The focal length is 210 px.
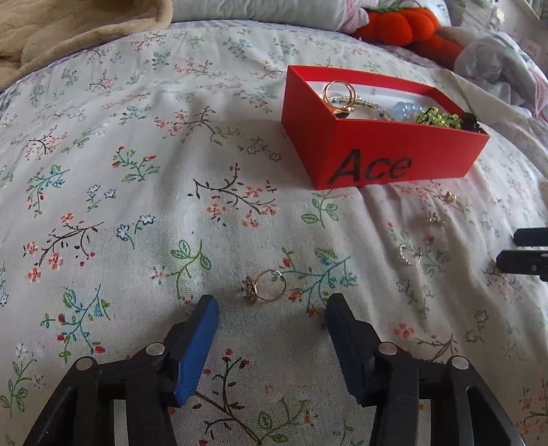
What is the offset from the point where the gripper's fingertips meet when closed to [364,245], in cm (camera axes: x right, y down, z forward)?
(5.5, -2.6, 1.6)

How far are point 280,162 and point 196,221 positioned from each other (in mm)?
81

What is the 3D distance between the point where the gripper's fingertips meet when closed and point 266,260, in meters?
0.020

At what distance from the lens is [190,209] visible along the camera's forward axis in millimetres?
139

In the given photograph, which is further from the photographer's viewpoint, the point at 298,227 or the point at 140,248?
the point at 298,227

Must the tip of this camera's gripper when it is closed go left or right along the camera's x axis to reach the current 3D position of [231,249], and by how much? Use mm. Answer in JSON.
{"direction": "left", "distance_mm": 23}

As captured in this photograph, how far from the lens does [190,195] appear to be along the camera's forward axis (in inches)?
5.72

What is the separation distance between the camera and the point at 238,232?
0.454 feet

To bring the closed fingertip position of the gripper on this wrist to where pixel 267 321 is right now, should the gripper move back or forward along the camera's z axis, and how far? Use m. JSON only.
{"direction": "back", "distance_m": 0.018}

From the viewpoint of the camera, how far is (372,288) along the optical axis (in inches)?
5.11

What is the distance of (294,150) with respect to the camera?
195 mm

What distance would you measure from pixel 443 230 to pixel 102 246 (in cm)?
22.3

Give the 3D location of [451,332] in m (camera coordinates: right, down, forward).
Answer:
(0.104, 0.059, 0.113)

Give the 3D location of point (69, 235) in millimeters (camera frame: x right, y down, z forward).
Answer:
(-124, 3, 115)

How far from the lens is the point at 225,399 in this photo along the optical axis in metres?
0.086

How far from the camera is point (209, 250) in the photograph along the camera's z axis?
0.421 ft

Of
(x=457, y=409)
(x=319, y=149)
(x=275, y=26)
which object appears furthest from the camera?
(x=275, y=26)

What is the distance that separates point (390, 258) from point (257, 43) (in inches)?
15.42

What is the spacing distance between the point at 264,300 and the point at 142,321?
0.195 feet

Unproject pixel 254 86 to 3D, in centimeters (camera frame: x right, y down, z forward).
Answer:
(-2.4, -17.6, 27.3)

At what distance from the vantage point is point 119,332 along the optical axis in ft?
0.306

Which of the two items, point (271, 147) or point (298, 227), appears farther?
point (271, 147)

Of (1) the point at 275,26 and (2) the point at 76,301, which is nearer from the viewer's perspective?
(2) the point at 76,301

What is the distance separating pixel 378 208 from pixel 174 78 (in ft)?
1.070

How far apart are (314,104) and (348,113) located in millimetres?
35

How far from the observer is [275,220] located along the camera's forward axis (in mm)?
148

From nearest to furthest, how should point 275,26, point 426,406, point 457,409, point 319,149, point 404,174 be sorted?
point 457,409, point 426,406, point 319,149, point 404,174, point 275,26
